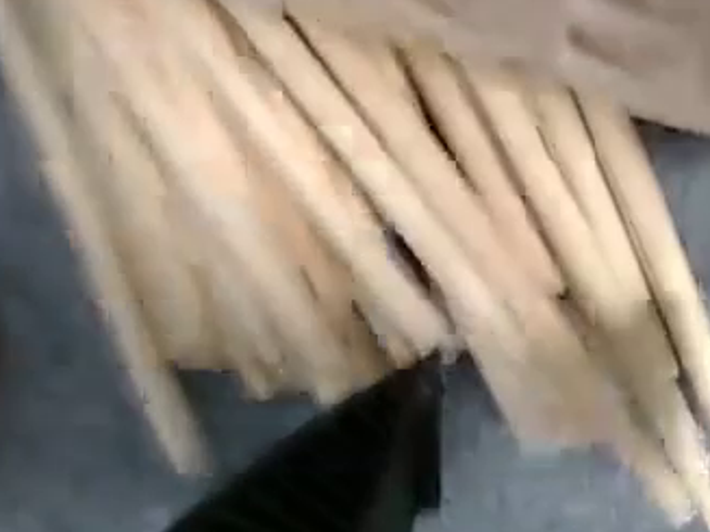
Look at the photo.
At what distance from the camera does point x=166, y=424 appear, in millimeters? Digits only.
156

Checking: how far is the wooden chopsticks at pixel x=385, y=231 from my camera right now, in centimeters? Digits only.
13.9

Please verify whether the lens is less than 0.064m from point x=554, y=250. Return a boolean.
False

